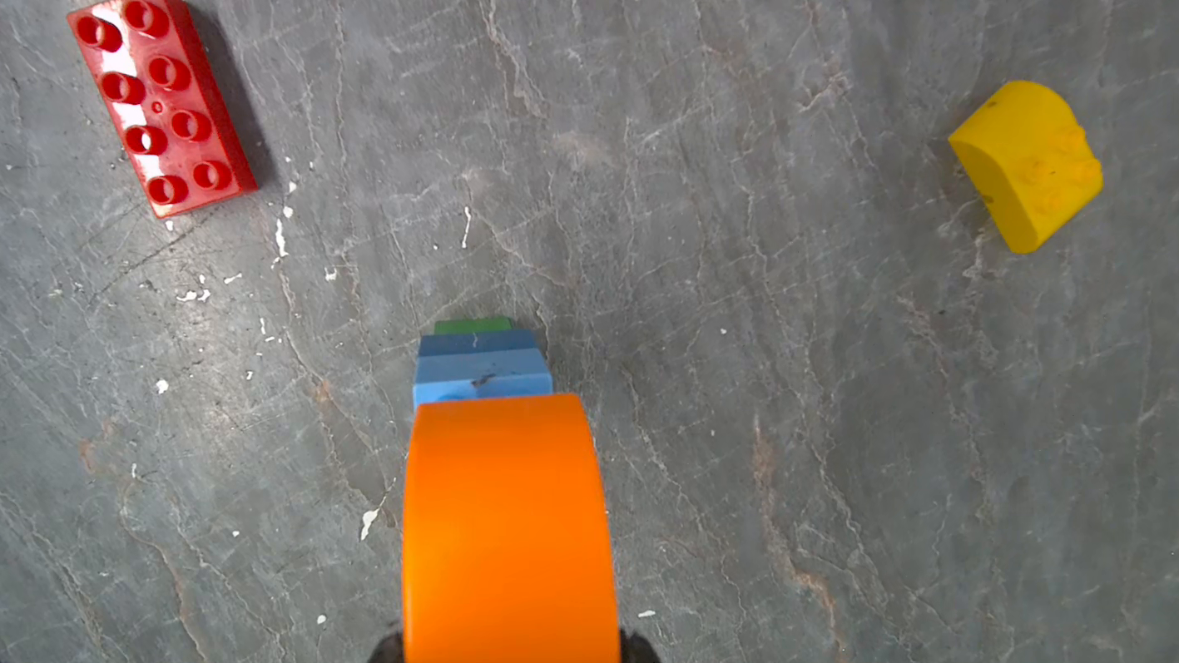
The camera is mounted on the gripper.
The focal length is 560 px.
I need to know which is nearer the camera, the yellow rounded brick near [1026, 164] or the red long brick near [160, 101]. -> Weighing the yellow rounded brick near [1026, 164] against the red long brick near [160, 101] for camera distance, the nearer is the red long brick.
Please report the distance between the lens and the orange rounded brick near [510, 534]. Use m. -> From the viewpoint of this photo, the orange rounded brick near [510, 534] is 0.088 m away.
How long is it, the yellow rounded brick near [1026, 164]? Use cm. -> Tip to tip, the yellow rounded brick near [1026, 164] measures about 5.9 cm.
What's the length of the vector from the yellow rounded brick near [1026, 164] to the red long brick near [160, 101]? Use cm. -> The vector from the yellow rounded brick near [1026, 164] to the red long brick near [160, 101] has a length of 32.8 cm.
